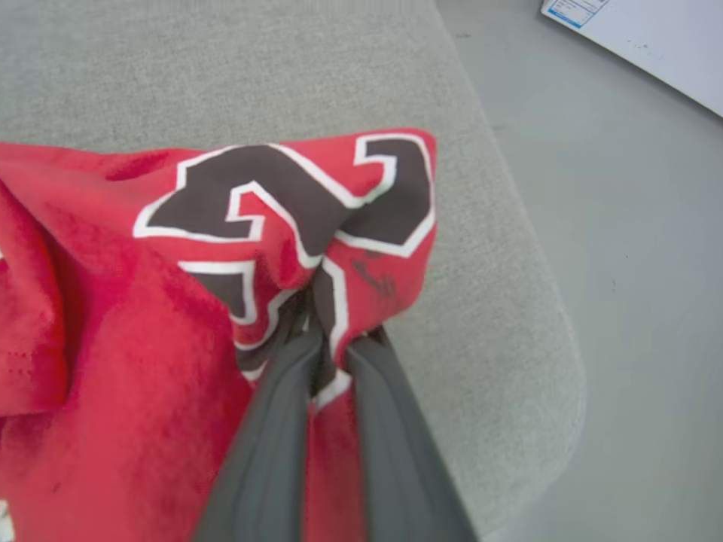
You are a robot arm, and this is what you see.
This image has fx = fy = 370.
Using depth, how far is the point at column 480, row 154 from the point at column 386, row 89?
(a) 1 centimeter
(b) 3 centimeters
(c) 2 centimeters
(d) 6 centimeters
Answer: (d) 6 centimeters
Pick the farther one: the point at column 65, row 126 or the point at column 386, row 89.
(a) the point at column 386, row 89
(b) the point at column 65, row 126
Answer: (a) the point at column 386, row 89
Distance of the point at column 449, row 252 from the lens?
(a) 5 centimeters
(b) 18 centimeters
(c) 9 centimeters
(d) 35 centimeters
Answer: (b) 18 centimeters
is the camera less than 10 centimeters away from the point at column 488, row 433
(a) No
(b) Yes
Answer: (a) No
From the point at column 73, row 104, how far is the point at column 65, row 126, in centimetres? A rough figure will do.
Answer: 1 centimeter
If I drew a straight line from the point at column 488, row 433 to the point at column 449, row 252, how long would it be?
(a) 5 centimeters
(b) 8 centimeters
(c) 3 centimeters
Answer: (b) 8 centimeters
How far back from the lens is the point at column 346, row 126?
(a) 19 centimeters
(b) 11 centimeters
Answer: (a) 19 centimeters
